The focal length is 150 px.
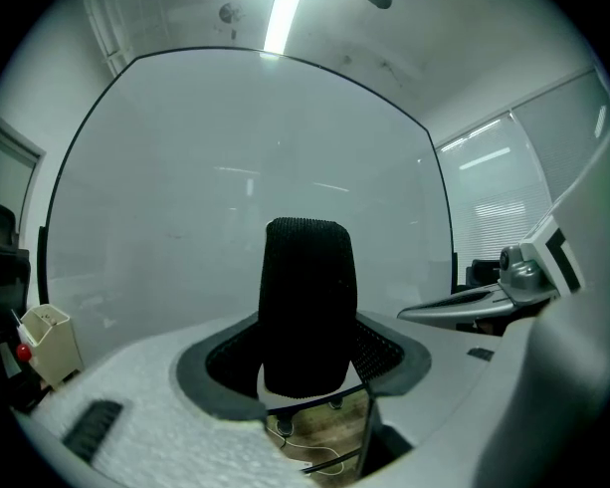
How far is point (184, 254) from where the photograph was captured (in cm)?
17.0

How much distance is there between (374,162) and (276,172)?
0.237m

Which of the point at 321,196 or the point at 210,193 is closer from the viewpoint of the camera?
the point at 210,193

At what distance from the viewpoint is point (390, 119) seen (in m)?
0.365

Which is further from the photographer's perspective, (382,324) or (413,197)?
(413,197)

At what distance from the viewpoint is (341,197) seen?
0.858 ft

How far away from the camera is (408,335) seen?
0.204 ft

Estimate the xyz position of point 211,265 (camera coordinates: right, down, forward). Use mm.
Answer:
(-125, 29, 182)

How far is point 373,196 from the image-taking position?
0.291 metres

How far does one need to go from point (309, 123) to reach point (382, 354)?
0.355 meters

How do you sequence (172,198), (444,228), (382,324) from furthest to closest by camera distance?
(444,228) → (172,198) → (382,324)

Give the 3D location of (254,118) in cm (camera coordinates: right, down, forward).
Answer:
(-9.2, -22.7, 21.4)

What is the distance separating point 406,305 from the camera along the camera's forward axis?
1.007ft

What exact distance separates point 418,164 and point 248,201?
1.729 ft

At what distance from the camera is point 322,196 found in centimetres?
24.8

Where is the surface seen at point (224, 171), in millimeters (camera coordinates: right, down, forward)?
(-120, -107, 194)

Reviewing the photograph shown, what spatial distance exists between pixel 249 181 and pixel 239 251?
0.104 metres

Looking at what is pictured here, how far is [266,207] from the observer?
21.3 centimetres

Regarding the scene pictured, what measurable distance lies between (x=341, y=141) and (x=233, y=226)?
274 mm

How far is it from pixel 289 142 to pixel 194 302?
292 mm

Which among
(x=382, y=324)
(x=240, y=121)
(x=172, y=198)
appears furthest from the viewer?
(x=240, y=121)

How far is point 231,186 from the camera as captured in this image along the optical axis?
0.647 ft
